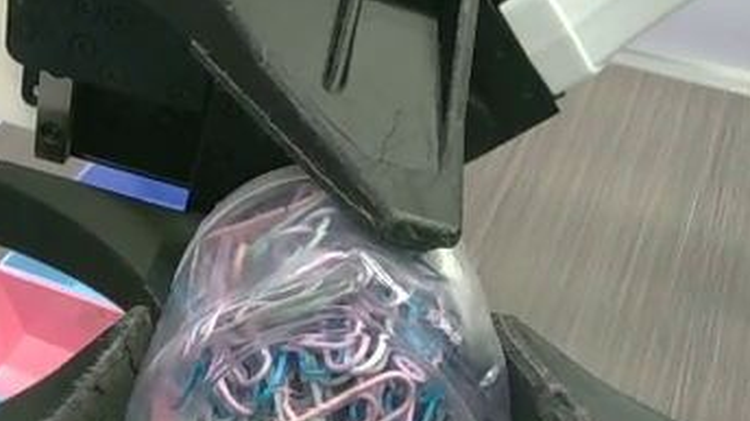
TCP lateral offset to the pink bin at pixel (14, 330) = 20 cm to the left.
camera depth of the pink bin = 54 cm.
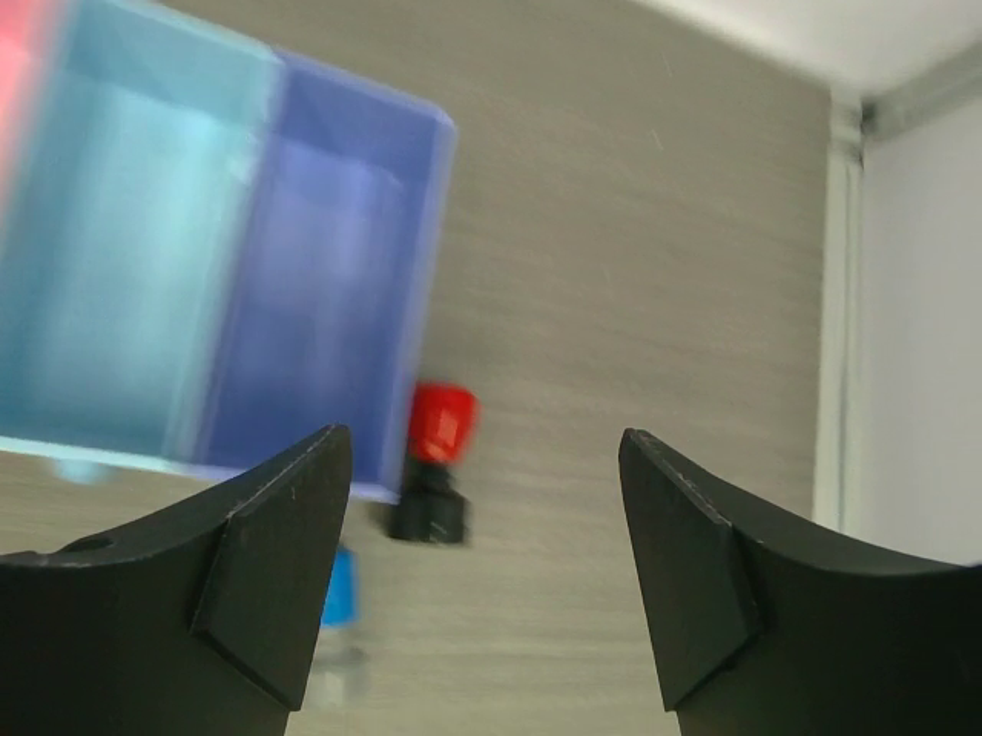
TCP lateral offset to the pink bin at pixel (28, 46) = 20 cm to the left.
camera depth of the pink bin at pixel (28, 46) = 26 cm.
